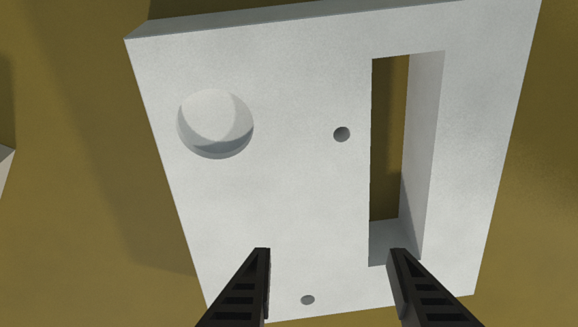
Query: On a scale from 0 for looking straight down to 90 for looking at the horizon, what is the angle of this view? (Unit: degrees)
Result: Approx. 31°.
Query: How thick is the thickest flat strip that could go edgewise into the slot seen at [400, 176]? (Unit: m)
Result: Approx. 0.03 metres.
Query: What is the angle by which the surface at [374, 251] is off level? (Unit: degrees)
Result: Approx. 90°.
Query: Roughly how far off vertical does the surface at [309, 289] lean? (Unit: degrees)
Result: Approx. 90°.
